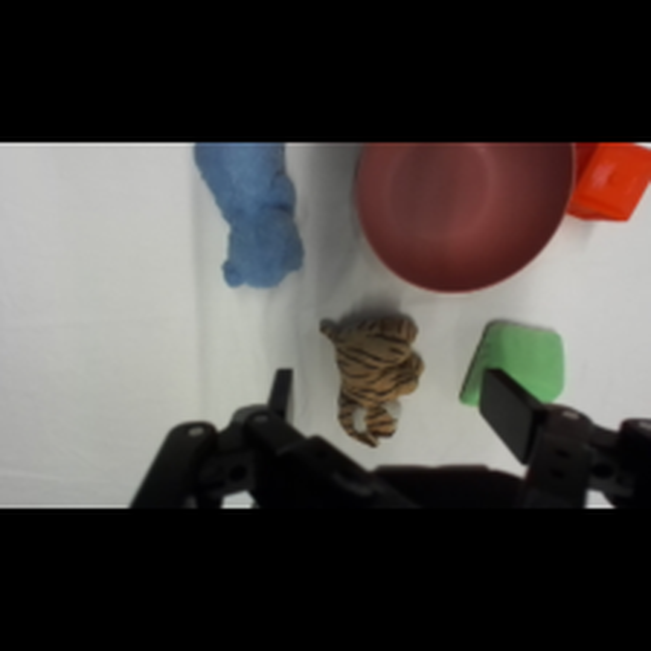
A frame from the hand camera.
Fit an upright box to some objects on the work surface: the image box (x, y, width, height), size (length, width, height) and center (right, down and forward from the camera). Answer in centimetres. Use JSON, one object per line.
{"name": "blue plush toy", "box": [195, 142, 110, 146], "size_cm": [12.3, 7.3, 7.1], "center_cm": [-6.1, -10.1, 32.0]}
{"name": "tiger plush toy", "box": [323, 317, 101, 131], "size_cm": [12.5, 9.4, 7.5], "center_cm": [5.6, 5.7, 36.1]}

